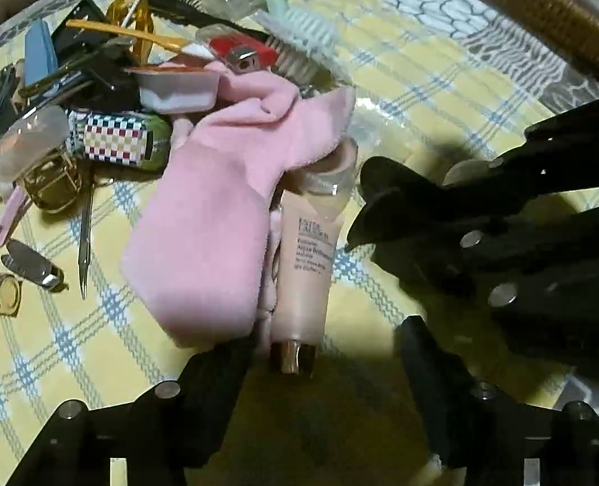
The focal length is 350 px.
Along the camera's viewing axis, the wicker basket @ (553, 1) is 19.9 centimetres out.
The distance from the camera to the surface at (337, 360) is 12.3 centimetres.
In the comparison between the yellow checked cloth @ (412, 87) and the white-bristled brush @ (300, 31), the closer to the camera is the white-bristled brush.
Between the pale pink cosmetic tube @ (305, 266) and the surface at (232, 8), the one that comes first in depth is the pale pink cosmetic tube @ (305, 266).
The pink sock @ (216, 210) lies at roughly 10.9 centimetres from the camera.
